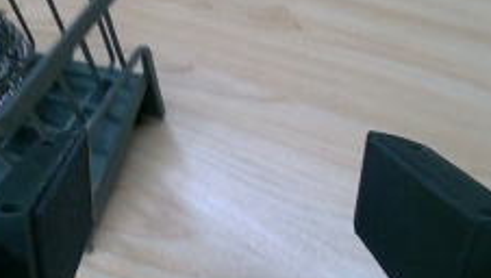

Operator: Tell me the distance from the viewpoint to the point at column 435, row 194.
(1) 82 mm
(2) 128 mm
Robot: (1) 82 mm
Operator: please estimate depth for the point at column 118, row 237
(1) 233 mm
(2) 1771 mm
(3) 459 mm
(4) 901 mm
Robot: (1) 233 mm
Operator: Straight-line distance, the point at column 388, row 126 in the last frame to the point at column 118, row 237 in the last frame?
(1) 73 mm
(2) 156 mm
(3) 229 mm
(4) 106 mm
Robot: (2) 156 mm
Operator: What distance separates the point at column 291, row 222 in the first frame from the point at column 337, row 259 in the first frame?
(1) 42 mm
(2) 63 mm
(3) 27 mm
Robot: (3) 27 mm
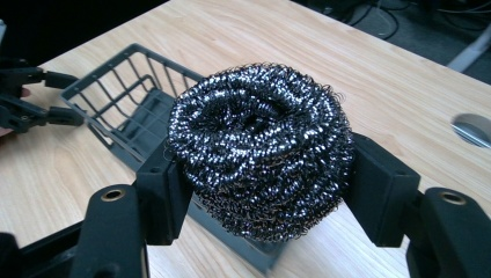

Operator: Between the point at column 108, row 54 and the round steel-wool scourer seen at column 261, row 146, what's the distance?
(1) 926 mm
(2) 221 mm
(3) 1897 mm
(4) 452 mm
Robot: (4) 452 mm
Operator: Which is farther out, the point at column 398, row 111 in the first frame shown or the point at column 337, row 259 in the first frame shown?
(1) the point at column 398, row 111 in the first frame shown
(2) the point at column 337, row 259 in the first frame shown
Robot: (1) the point at column 398, row 111 in the first frame shown
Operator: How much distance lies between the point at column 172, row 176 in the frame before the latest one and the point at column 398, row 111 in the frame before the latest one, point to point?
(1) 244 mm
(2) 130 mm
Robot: (2) 130 mm
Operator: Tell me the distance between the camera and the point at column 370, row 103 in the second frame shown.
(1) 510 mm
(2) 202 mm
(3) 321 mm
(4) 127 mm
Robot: (3) 321 mm
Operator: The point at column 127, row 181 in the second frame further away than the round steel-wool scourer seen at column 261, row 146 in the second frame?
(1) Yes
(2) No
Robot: (1) Yes
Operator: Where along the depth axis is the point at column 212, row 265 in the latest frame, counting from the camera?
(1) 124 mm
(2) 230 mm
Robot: (2) 230 mm
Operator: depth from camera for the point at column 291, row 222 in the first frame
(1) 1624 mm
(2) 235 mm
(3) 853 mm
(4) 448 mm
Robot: (2) 235 mm
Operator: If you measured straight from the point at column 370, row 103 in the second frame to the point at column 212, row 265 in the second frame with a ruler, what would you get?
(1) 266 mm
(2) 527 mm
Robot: (1) 266 mm
